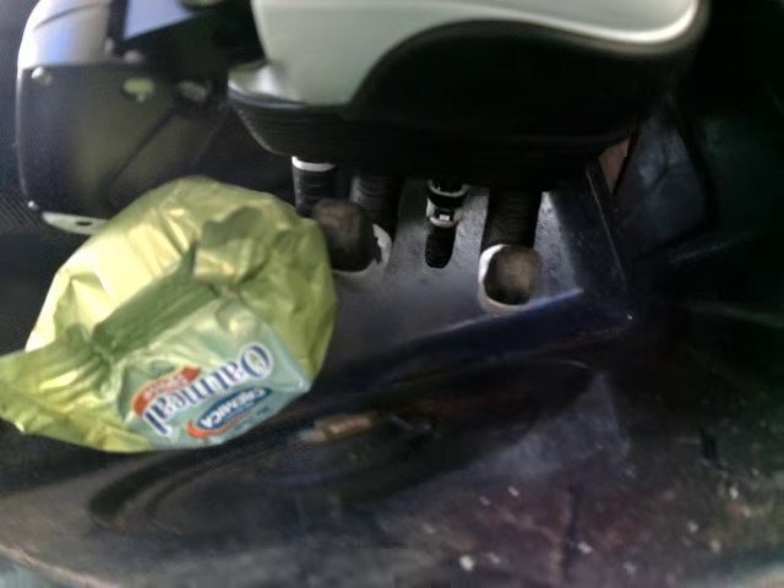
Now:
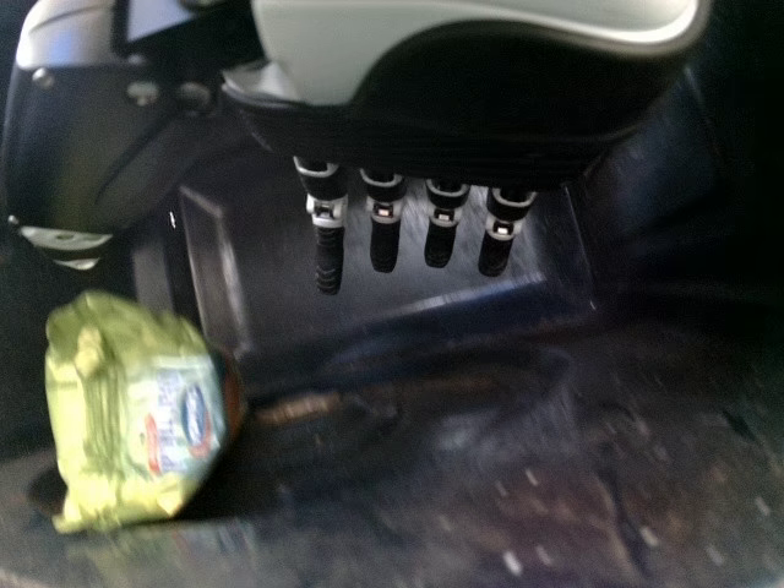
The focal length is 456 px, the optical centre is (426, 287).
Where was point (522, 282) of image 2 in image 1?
[560, 296]
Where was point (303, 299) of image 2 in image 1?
[348, 319]
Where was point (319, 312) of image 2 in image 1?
[364, 331]
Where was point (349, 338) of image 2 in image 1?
[393, 356]
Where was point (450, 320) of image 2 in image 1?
[490, 336]
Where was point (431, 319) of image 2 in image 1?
[472, 335]
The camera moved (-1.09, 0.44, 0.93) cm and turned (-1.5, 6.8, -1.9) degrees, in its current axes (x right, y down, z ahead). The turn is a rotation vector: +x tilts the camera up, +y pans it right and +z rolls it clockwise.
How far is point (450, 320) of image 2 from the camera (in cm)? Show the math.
Same point in image 1: (490, 336)
Lens distortion: small
With the camera's turn undone = (490, 336) rotated by (1.5, -6.8, 1.9) degrees = (434, 325)
Shift in x = 434 - 450 = -16 px
Pixels from centre = 434 - 426 = 8 px
Depth = (focal length * move right - pixels from centre * move ahead) / shift = (456 * (-1.09) - 8 * 0.93) / (-16) = (-497.04 - 7.44) / (-16) = -504.48 / (-16) = 31.5 cm
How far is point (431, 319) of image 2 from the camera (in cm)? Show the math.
Same point in image 1: (472, 335)
Lens distortion: small
With the camera's turn undone = (472, 335) rotated by (1.5, -6.8, 1.9) degrees = (416, 323)
Shift in x = 416 - 431 = -15 px
Pixels from centre = 416 - 426 = -10 px
Depth = (focal length * move right - pixels from centre * move ahead) / shift = (456 * (-1.09) - (-10) * 0.93) / (-15) = (-497.04 - (-9.3)) / (-15) = -487.74 / (-15) = 32.5 cm
